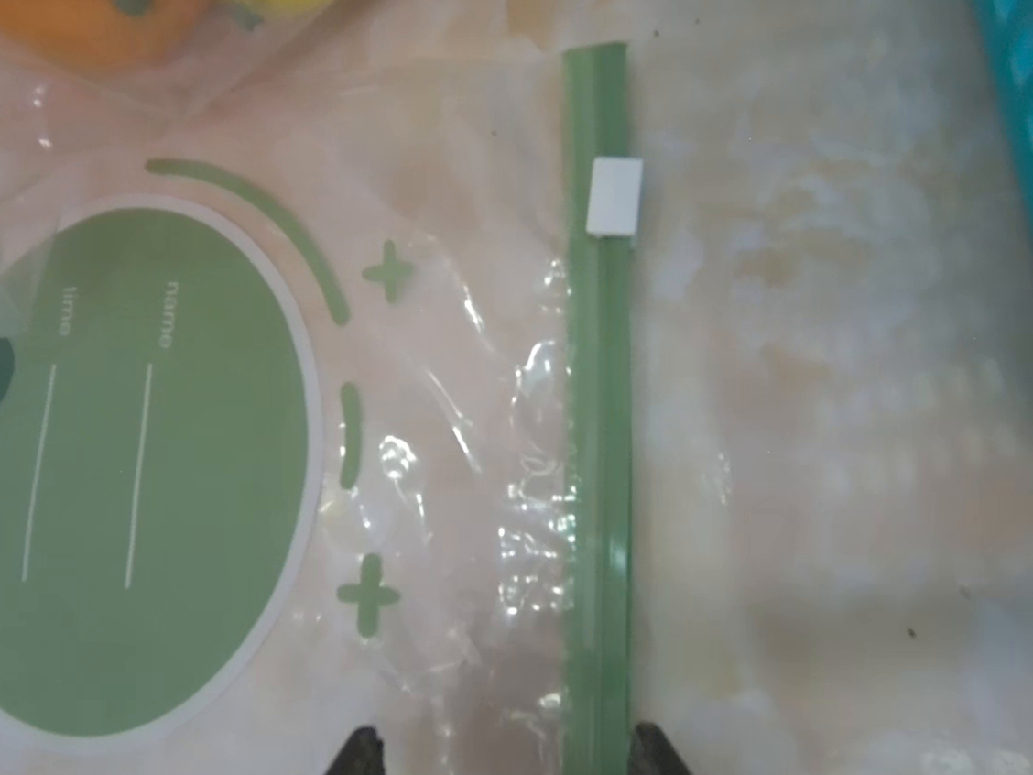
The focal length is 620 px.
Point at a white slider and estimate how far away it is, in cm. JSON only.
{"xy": [615, 196], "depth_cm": 11.9}
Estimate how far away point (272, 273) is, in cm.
13.4
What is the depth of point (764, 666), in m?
0.10
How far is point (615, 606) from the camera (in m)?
0.11
